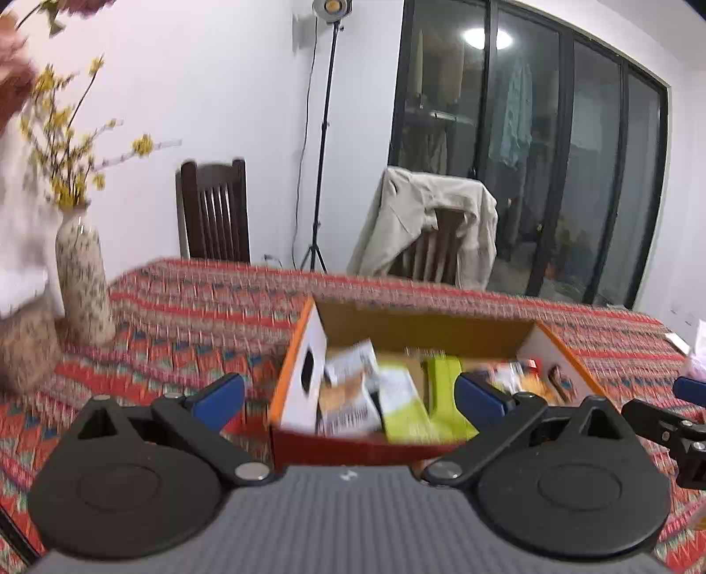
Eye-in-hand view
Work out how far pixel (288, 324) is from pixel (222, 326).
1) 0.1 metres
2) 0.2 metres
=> 1
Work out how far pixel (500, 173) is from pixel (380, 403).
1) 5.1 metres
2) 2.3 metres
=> 2
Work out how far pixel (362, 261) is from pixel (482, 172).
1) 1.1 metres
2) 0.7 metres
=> 1
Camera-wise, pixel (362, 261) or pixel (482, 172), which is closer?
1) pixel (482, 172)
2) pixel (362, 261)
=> 2
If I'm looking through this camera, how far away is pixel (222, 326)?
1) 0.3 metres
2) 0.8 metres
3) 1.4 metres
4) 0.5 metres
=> 4
